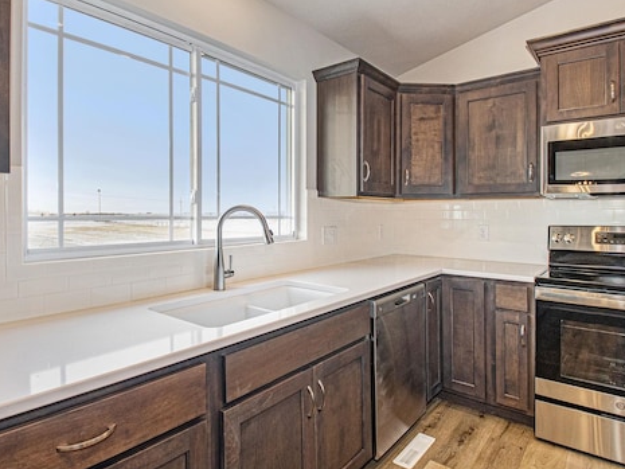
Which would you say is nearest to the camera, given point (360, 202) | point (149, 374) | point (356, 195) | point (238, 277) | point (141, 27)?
point (149, 374)

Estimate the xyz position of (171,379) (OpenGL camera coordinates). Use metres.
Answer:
(-0.39, -0.40, -1.10)

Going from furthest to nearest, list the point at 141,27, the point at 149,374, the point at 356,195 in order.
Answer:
the point at 356,195
the point at 141,27
the point at 149,374

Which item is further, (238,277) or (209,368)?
(238,277)

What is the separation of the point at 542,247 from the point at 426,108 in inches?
52.3

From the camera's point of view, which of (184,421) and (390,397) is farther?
(390,397)

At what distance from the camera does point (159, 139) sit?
1906mm

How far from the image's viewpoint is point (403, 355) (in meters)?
2.30

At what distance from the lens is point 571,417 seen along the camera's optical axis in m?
2.29

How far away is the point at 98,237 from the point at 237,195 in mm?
811

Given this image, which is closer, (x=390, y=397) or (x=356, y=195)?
(x=390, y=397)

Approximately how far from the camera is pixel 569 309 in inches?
89.7

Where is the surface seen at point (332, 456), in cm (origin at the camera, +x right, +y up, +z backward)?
(8, -95, -176)

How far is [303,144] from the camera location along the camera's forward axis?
2666mm

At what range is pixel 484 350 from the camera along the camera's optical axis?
263cm

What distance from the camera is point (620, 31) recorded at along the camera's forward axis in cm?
229

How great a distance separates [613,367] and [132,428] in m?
2.35

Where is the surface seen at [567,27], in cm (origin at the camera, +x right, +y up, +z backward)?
(178, 145, -282)

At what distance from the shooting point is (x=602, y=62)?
236 cm

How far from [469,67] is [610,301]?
200 centimetres

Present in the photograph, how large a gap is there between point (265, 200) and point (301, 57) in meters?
0.99

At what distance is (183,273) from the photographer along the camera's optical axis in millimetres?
1910

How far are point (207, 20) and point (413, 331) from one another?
6.73 ft
